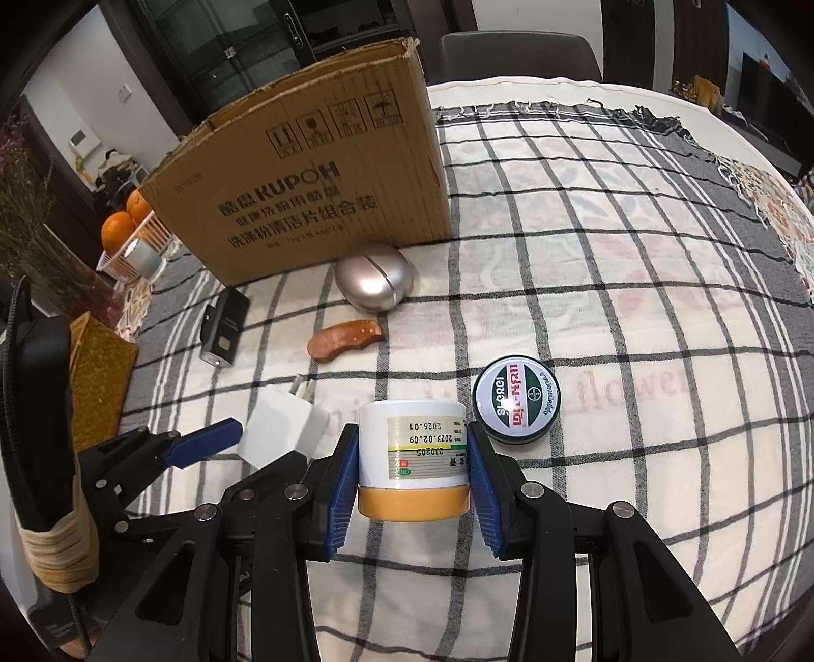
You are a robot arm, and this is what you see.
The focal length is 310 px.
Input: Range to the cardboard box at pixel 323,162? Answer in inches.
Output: Maybe 6.5 inches.
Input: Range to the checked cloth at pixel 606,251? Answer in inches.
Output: Maybe 7.9 inches.
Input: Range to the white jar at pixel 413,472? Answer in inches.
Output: Maybe 3.5 inches.
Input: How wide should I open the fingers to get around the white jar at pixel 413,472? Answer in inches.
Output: About 1.4 inches across.
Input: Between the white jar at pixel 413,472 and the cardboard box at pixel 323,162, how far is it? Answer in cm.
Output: Approximately 18.0 centimeters.
